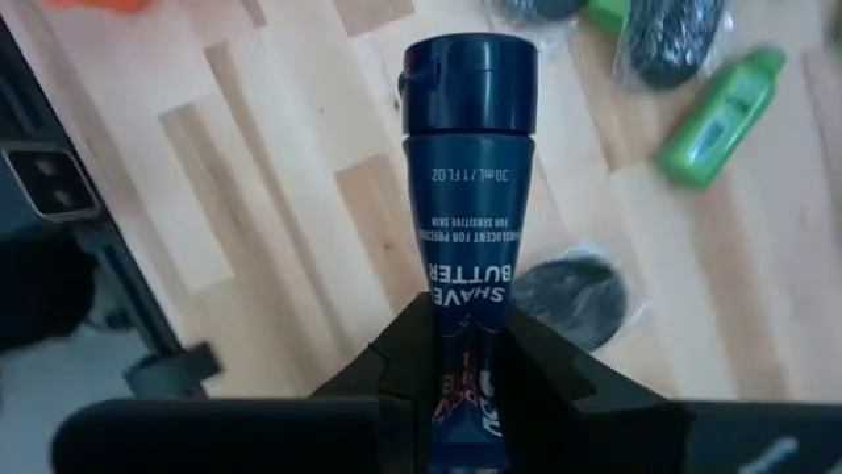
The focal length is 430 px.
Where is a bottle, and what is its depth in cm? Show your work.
Pixel: (722, 117)
Edge pixels: (673, 182), (772, 48)
Apparent size = sqrt((772 - 673)**2 + (182 - 48)**2) = 167 px
Actual size ~ 10.9 cm
Depth = focal length * actual size / apparent size = 430 * 10.9 / 167 = 28.1 cm
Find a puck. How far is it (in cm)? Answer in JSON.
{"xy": [578, 296], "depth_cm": 30.5}
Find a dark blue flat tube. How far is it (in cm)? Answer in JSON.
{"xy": [469, 171], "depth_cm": 7.8}
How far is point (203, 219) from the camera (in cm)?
27.8
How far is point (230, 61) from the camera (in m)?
0.267
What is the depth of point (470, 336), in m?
0.084
